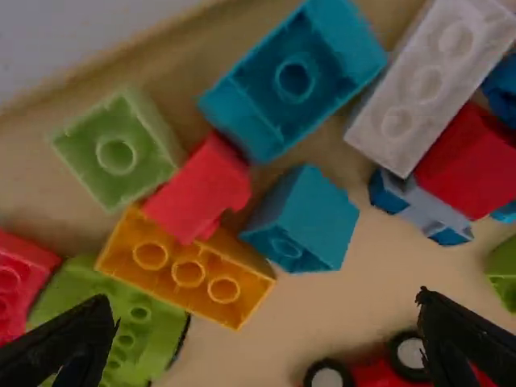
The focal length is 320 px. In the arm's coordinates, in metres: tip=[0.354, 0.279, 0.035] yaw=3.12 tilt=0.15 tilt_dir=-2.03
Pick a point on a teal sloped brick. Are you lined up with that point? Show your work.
Teal sloped brick: at (302, 219)
Going straight down, the gripper lands at: (260, 251)
Gap right in the image ~ 0.015 m
Gap up in the image ~ 0.019 m
Image right, in the arm's axes = (cos(yaw), sin(yaw)) = (cos(3.12), sin(3.12)) = (-1.000, 0.022)
Image up, in the arm's axes = (-sin(yaw), cos(yaw)) = (-0.022, -1.000)
Move = gap right * image right + gap up * image up = 0.015 * (-1.000, 0.022) + 0.019 * (-0.022, -1.000) = (-0.015, -0.019) m
New position = tip + move = (0.354, 0.279) + (-0.015, -0.019) = (0.339, 0.260) m
Length of the move = sqrt((-0.015)**2 + (-0.019)**2) = 0.024 m
Lined up (within 0.02 m)? 0.024 >= 0.02, so no
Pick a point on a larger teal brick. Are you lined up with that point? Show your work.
Larger teal brick: at (293, 78)
Going straight down, the gripper lands at: (260, 251)
Gap right in the image ~ 0.011 m
Gap up in the image ~ 0.067 m
Image right, in the arm's axes = (cos(yaw), sin(yaw)) = (cos(3.12), sin(3.12)) = (-1.000, 0.022)
Image up, in the arm's axes = (-sin(yaw), cos(yaw)) = (-0.022, -1.000)
Move = gap right * image right + gap up * image up = 0.011 * (-1.000, 0.022) + 0.067 * (-0.022, -1.000) = (-0.012, -0.067) m
New position = tip + move = (0.354, 0.279) + (-0.012, -0.067) = (0.342, 0.212) m
Length of the move = sqrt((-0.012)**2 + (-0.067)**2) = 0.068 m
Lined up (within 0.02 m)? 0.068 >= 0.02, so no
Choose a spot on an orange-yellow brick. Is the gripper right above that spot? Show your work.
Orange-yellow brick: at (189, 276)
Going straight down, the gripper lands at: (260, 251)
Gap right in the image ~ -0.029 m
Gap up in the image ~ -0.008 m
Image right, in the arm's axes = (cos(yaw), sin(yaw)) = (cos(3.12), sin(3.12)) = (-1.000, 0.022)
Image up, in the arm's axes = (-sin(yaw), cos(yaw)) = (-0.022, -1.000)
Move = gap right * image right + gap up * image up = -0.029 * (-1.000, 0.022) + (-0.008) * (-0.022, -1.000) = (0.029, 0.007) m
New position = tip + move = (0.354, 0.279) + (0.029, 0.007) = (0.383, 0.286) m
Length of the move = sqrt(0.029**2 + 0.007**2) = 0.030 m
Lined up (within 0.02 m)? 0.030 >= 0.02, so no
